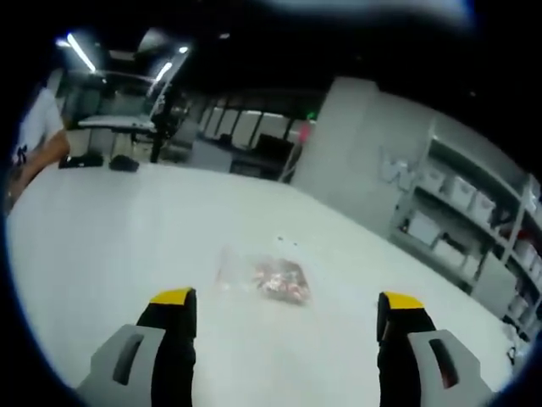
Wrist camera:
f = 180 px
- How much distance separates the camera from the spot at pixel (355, 239)? I need it in feet. Use a full sentence.
- The camera is separated from the spot at pixel (355, 239) by 1.9 feet.
- Under 10 feet from the camera, the spot at pixel (235, 160)? True or false?
- true
- Give the depth of the spot at pixel (351, 100) relative to the camera. I need it in feet. Use a full sentence.
- The spot at pixel (351, 100) is at a depth of 7.2 feet.
- Assess if the spot at pixel (428, 180) is at a larger distance from the camera than the spot at pixel (141, 289). True or false?
- true
- Would the spot at pixel (323, 126) be more than 4 feet from the camera in this shot? True or false?
- true
- Please tell me the depth of the spot at pixel (211, 180) as seen from the camera. I need it in feet. Use a full sentence.
- By my estimate, the spot at pixel (211, 180) is 1.9 feet from the camera.
